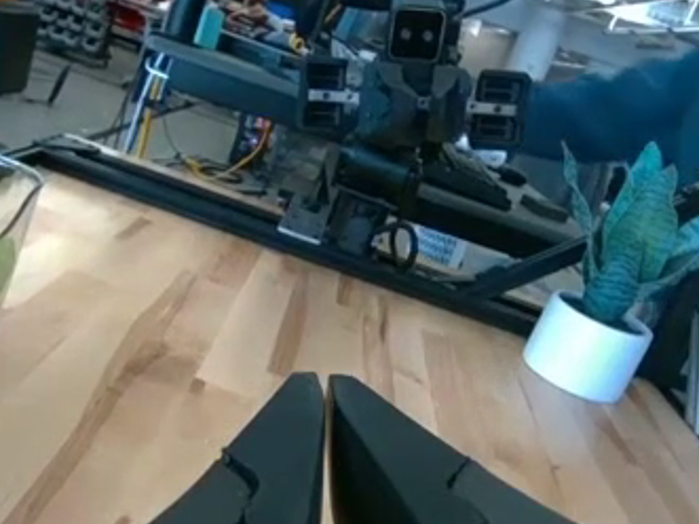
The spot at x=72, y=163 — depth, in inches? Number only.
21.7
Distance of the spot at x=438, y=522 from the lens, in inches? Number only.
2.5
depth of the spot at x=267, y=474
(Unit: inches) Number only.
2.8
